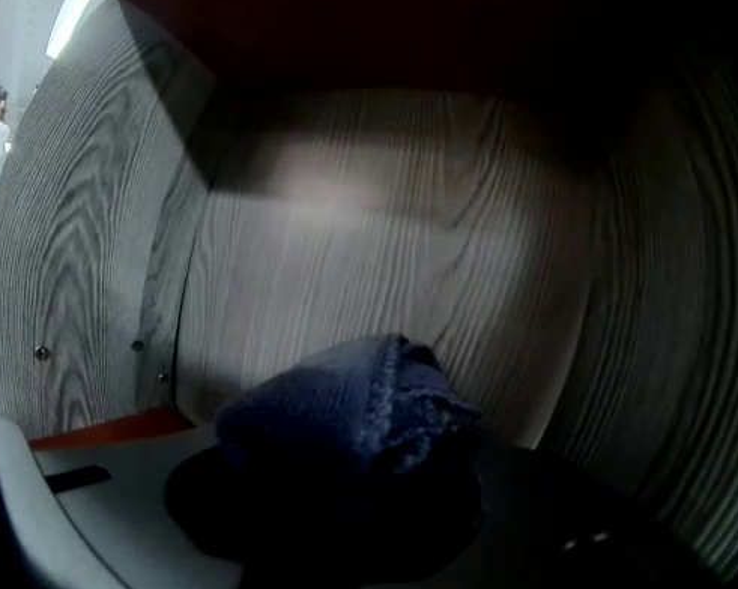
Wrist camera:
farther from camera (the spot at (x=233, y=206) vs the spot at (x=459, y=137)): spot at (x=233, y=206)
the spot at (x=469, y=247) ↔ the spot at (x=155, y=226) distance (centimeters): 19
3D dist the spot at (x=459, y=137) to the spot at (x=385, y=271) (centimeters): 9
the spot at (x=322, y=229) camera distance (centimeters): 12
straight-line distance the spot at (x=233, y=206) to the spot at (x=468, y=242) (centimeters): 15
the spot at (x=155, y=226) depth (from camera) (centimeters): 11
